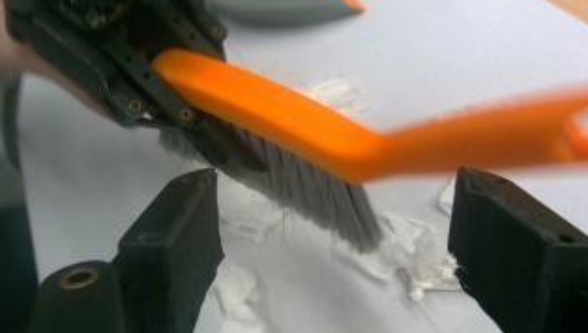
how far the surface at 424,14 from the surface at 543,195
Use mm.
The distance from the surface at 424,14 to the surface at 543,195 is 214 mm.

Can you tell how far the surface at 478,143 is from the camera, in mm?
The distance from the camera to the surface at 478,143 comes out to 145 mm.

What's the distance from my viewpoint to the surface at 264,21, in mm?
The camera sees the surface at 264,21 at a depth of 401 mm.

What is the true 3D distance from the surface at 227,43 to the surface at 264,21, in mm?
distance from the surface at 227,43 to the surface at 264,21 is roughly 47 mm

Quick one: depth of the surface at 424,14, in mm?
The surface at 424,14 lies at roughly 397 mm from the camera.

